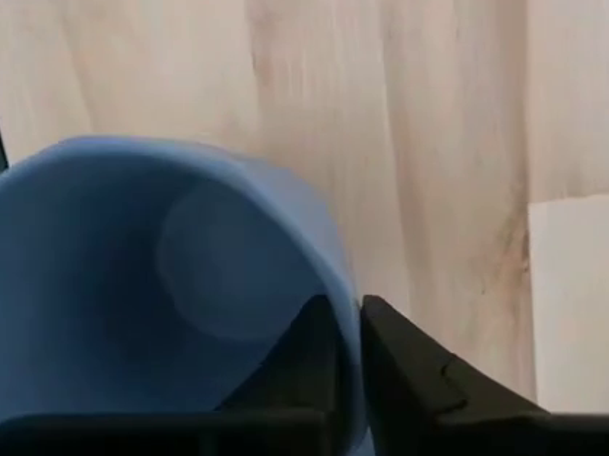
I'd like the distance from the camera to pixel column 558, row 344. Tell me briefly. From the viewpoint of this photo, pixel column 558, row 344 is 182 millimeters away.
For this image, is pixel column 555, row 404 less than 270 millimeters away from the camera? yes
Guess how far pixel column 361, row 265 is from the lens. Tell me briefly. Pixel column 361, row 265 has a depth from the camera of 182 millimeters.
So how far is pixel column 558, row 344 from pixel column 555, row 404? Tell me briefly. A string stretched from pixel column 558, row 344 to pixel column 555, row 404 would measure 26 millimeters.
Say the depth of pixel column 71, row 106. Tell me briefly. The distance from the camera to pixel column 71, row 106 is 179 millimeters.
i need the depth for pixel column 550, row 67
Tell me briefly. The distance between the lens and pixel column 550, row 67 is 163 millimeters.
